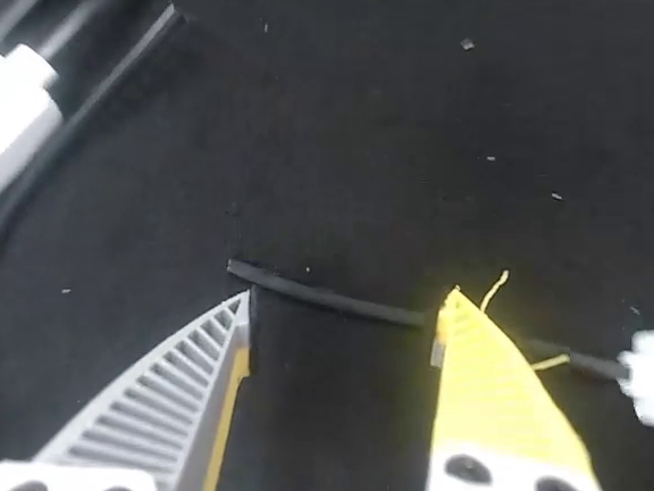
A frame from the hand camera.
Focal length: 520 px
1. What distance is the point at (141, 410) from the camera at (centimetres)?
8.6
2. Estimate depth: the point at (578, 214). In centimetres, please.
18.8
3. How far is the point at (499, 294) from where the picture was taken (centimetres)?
17.7
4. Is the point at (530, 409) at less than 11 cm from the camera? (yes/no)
Yes
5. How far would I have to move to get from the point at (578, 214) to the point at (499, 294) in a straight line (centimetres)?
4.3
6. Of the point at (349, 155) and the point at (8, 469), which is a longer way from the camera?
point at (349, 155)
